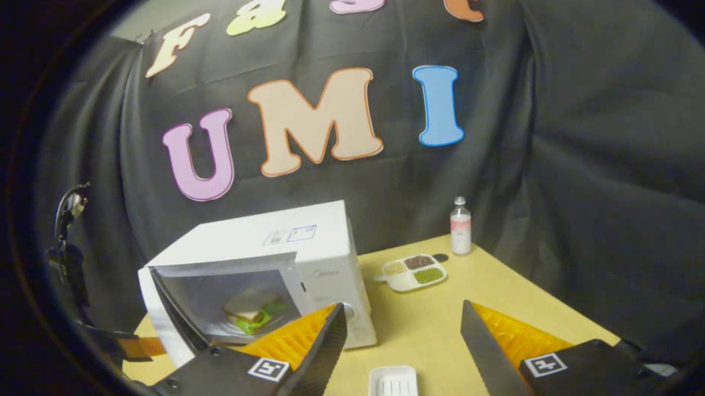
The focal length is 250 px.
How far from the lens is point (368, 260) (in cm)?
72.5

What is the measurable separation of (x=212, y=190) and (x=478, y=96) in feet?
3.045

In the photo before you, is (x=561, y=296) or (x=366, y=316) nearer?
(x=366, y=316)

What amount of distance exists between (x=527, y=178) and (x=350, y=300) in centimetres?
85.5

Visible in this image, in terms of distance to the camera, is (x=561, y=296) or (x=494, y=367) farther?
(x=561, y=296)

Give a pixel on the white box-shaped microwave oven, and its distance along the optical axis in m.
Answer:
[274,261], 0.330 m

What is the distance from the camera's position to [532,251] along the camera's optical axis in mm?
788

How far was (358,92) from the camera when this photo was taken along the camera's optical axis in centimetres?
63.0

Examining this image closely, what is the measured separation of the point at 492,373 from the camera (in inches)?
2.49

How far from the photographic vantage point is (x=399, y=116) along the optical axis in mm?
661

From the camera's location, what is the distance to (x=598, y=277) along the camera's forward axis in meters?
0.481

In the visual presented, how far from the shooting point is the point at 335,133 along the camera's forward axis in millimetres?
659

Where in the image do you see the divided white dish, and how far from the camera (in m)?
(414, 272), 0.590 m

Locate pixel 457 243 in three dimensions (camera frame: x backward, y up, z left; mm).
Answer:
(-628, -146, -293)

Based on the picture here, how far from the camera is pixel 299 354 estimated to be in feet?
0.275

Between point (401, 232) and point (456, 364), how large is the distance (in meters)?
0.515

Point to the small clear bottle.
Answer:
[459,227]

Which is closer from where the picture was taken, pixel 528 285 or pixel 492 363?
pixel 492 363

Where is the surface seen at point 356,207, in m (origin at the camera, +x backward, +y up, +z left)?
(-0.726, -0.033, -0.011)

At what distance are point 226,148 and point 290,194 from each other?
0.866 ft
